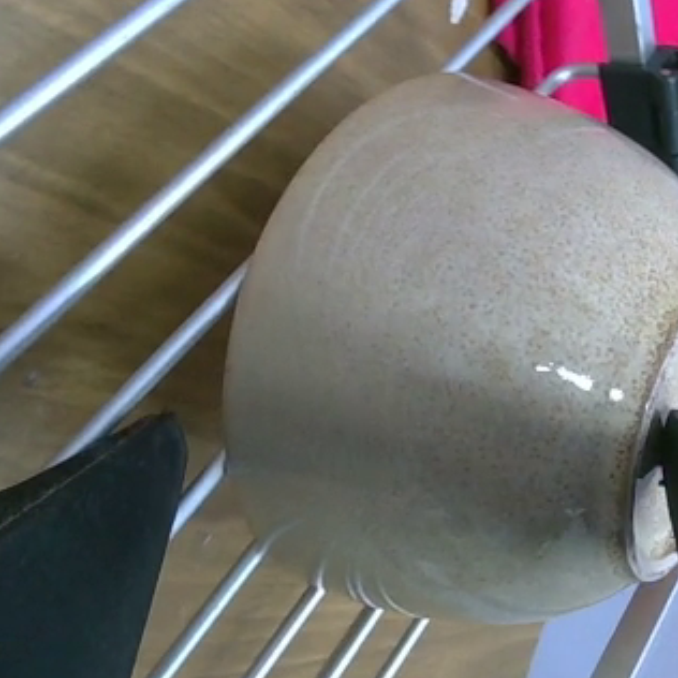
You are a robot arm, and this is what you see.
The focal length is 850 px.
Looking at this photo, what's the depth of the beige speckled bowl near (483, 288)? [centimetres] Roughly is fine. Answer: 12 cm
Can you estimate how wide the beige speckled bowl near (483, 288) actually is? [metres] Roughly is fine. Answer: 0.06 m
